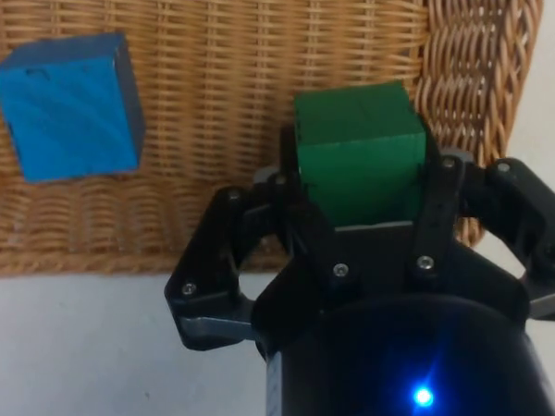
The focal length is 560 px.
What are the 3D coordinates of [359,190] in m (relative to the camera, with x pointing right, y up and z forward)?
(0.028, 0.006, 0.191)

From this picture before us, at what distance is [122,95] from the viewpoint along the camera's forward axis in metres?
0.242

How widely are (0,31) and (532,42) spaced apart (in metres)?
0.248

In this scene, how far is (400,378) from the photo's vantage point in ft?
0.344

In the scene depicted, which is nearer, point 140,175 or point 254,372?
point 140,175

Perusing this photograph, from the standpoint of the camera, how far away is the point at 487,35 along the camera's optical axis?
10.63 inches

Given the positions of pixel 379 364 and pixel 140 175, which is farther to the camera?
pixel 140 175

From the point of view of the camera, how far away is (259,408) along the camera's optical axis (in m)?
0.428

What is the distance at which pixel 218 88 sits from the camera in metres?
0.297

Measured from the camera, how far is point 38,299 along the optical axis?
35.9 cm

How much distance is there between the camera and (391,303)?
12.1cm

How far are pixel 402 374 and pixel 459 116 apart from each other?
8.43 inches

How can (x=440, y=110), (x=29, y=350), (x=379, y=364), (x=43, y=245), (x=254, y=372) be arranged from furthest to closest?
1. (x=254, y=372)
2. (x=29, y=350)
3. (x=440, y=110)
4. (x=43, y=245)
5. (x=379, y=364)

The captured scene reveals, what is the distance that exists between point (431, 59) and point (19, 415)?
0.363 m

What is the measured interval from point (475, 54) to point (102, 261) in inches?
8.19

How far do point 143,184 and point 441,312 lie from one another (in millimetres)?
225

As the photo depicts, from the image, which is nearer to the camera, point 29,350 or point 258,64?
point 258,64

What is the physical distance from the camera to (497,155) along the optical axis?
0.278 m

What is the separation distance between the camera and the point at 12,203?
0.295m

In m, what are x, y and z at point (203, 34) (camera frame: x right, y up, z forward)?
(-0.037, 0.086, 0.283)

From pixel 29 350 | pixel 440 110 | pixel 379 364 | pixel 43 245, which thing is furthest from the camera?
pixel 29 350

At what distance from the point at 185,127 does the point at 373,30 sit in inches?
4.35

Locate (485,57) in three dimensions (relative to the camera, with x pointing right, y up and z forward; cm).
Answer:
(9.9, 7.2, 27.3)
